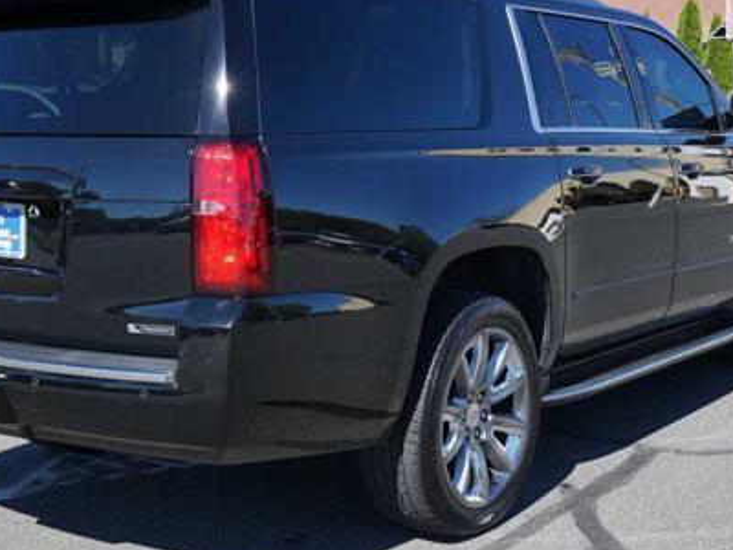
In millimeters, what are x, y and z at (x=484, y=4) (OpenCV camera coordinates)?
(468, -1071, 4739)

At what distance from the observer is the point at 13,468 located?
5.14 m

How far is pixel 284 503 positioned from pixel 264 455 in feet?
3.72

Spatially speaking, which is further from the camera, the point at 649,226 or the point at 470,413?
the point at 649,226

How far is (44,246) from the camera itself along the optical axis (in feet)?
12.2

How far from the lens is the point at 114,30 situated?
377 cm

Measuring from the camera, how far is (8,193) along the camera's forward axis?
12.3 ft

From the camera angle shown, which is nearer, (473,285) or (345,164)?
(345,164)

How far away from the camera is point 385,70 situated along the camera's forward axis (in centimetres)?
417

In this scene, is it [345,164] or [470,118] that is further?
[470,118]

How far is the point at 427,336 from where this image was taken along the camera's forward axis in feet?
13.8

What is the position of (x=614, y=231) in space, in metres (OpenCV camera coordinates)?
(1.07, -0.19, 5.20)

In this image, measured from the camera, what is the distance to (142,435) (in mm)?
3580

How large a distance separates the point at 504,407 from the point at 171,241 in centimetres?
173

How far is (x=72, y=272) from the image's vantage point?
3657mm

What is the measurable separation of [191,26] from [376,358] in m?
1.20

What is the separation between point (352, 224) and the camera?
377 cm

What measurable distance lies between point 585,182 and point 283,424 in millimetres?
1945

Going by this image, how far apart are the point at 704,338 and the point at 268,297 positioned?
3.43 meters

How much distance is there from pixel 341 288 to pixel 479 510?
119cm

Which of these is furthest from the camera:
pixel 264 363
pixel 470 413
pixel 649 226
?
pixel 649 226

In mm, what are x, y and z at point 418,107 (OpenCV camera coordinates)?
(186, -599, 4262)

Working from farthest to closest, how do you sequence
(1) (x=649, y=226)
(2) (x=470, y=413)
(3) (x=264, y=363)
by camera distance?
1. (1) (x=649, y=226)
2. (2) (x=470, y=413)
3. (3) (x=264, y=363)
